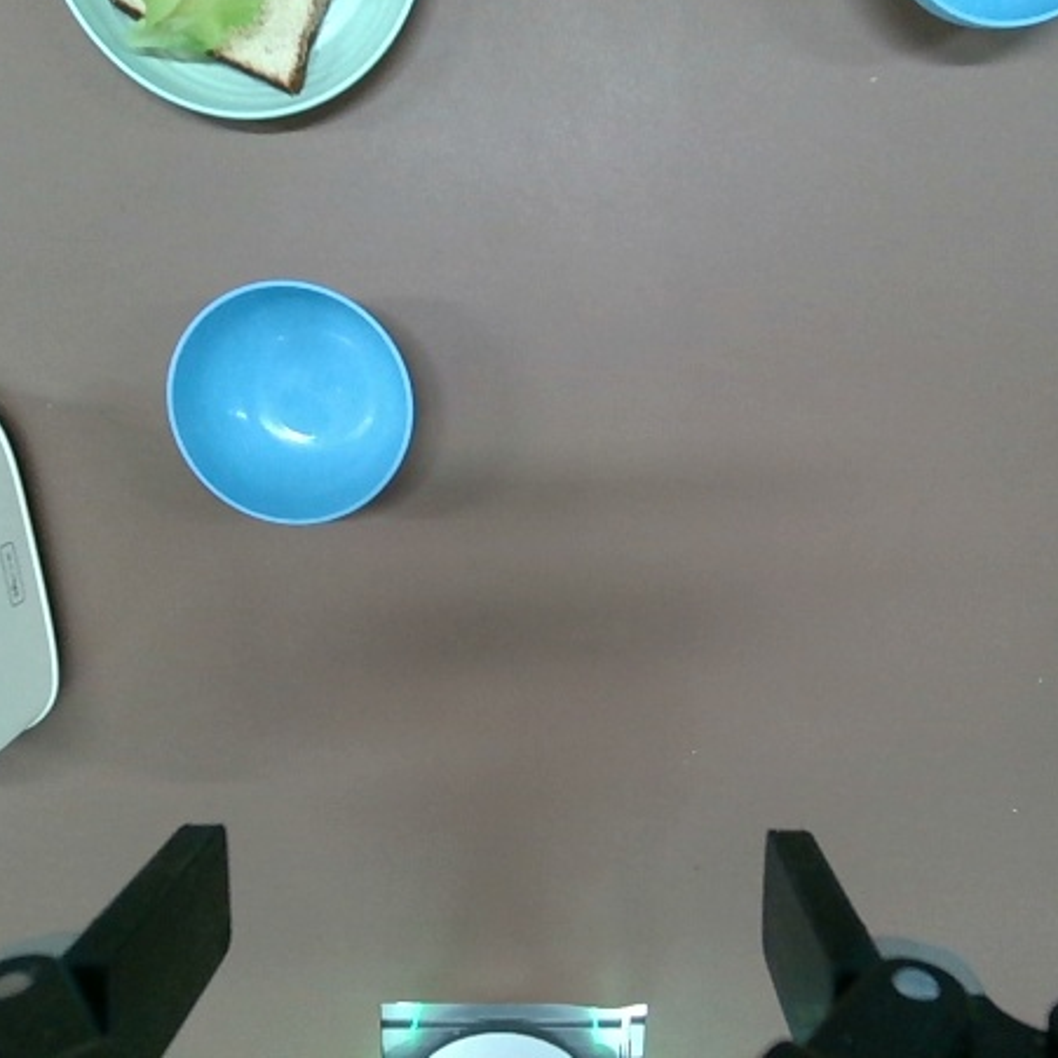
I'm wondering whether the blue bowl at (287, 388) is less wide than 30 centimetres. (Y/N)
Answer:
Y.
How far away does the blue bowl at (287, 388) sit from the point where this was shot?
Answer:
About 21.0 inches.
